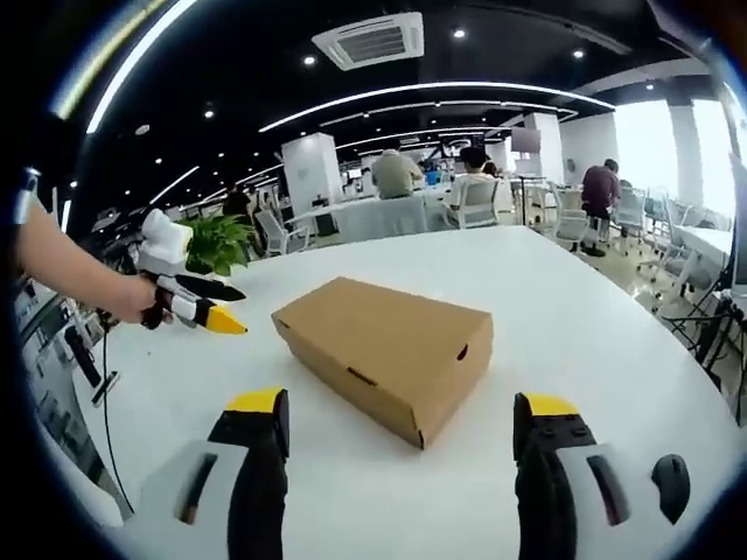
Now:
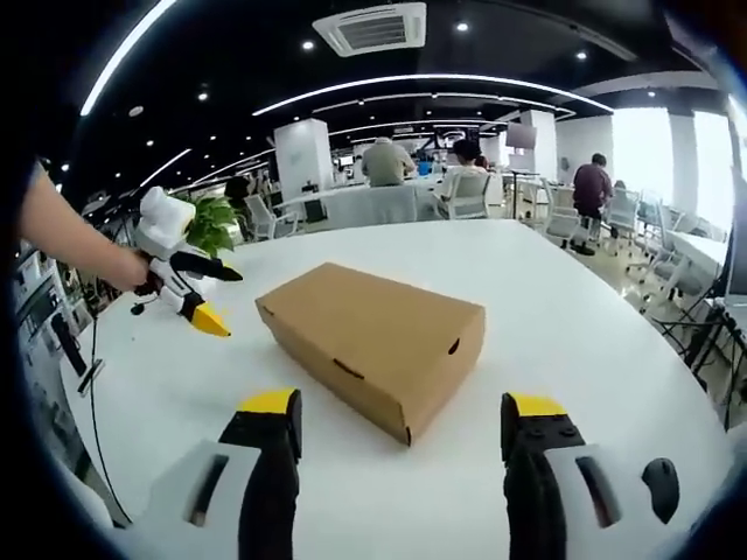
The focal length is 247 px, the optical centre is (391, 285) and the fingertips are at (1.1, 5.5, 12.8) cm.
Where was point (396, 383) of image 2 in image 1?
[407, 388]
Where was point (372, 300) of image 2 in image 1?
[384, 311]
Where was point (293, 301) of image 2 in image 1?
[308, 315]
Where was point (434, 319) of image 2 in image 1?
[443, 327]
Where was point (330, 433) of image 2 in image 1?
[345, 439]
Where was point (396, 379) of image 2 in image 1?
[407, 385]
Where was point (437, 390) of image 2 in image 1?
[448, 394]
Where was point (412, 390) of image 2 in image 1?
[423, 394]
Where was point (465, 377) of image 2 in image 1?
[477, 381]
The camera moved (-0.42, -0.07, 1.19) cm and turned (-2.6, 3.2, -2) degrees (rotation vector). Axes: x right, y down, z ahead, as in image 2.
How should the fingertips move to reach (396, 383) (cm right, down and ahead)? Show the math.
Same point in image 1: (407, 388)
Lens distortion: small
With the camera's turn undone = (407, 388) rotated by (2.6, -3.2, 2) degrees = (390, 375)
Disparity in y = 375 - 383 = -8 px, too small to triangulate
Depth ≈ 18.4 cm
Right of the camera ≈ 0.3 cm
Down from the camera ≈ 7.8 cm
From the fingertips = (right, down, depth) - fingertips = (0.3, 7.8, 18.4) - (1.1, 5.5, 12.8) = (-0.8, 2.3, 5.6) cm
If I closed now, would that point be between the fingertips? no
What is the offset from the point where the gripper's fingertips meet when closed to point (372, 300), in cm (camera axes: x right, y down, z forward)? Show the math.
Same point in image 1: (384, 311)
Lens distortion: small
With the camera's turn undone = (384, 311) rotated by (2.6, -3.2, 2) degrees = (370, 299)
Disparity in x = 370 - 372 = -2 px, too small to triangulate
Depth ≈ 30.7 cm
Right of the camera = (x - centre x) · depth / focal length = (372 - 391) · 30.7 / 247 = -2.4 cm
Down from the camera = (y - centre y) · depth / focal length = (300 - 285) · 30.7 / 247 = 1.9 cm
From the fingertips = (right, down, depth) - fingertips = (-2.4, 1.9, 30.7) - (1.1, 5.5, 12.8) = (-3.5, -3.6, 17.9) cm
If I closed now, would that point be between the fingertips? no
